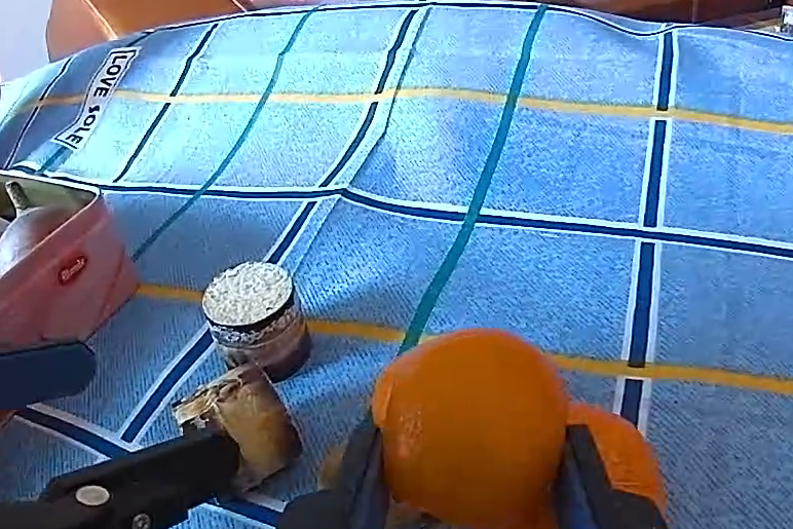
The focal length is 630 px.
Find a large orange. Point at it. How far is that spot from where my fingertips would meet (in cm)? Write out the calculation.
Where the fingertips would meet: pixel (470, 452), depth ≈ 12.9 cm
Large orange: pixel (471, 408), depth ≈ 10.4 cm
Forward = object depth - fingertip depth = 10.4 - 12.9 = -2.5 cm
Right of the fingertips ≈ 0.0 cm
Down from the fingertips ≈ -1.5 cm
Total distance = √(forward² + right² + down²) = √((-2.5)² + 0.0² + (-1.5)²) = 2.9 cm
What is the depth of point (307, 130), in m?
0.345
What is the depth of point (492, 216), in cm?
27.9
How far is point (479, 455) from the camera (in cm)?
10.1
